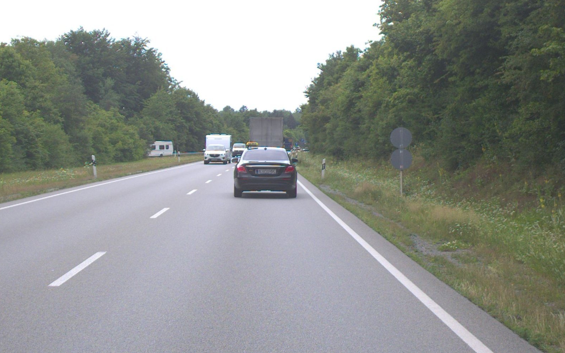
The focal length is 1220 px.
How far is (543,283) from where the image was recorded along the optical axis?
44.1ft

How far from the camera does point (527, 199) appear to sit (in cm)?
3049

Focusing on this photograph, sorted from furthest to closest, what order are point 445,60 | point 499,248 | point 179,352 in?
point 445,60
point 499,248
point 179,352

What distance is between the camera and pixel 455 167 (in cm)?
4641

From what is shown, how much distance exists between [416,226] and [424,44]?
23102 millimetres

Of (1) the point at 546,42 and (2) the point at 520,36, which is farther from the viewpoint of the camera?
(2) the point at 520,36

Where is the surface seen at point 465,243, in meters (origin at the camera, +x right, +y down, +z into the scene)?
(2.85, 1.03, 19.08)

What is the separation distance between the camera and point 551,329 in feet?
32.7

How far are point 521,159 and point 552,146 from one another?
181 inches

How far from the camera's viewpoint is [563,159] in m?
32.0

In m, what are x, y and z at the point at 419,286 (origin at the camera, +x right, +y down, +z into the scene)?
(1.48, 1.18, 13.16)

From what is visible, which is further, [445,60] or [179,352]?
[445,60]

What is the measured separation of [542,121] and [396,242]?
12.0m

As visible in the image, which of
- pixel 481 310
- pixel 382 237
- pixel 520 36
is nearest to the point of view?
pixel 481 310

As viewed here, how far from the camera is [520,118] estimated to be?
3464cm

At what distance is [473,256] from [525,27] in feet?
50.7

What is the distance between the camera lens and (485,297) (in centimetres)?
1230

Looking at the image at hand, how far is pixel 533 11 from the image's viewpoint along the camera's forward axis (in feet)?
103

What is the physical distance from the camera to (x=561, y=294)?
12.8m

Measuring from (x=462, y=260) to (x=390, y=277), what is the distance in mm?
2953

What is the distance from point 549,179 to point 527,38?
4937mm

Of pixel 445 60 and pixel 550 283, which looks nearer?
pixel 550 283

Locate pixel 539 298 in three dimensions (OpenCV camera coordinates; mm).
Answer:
(2598, 1220, 12372)
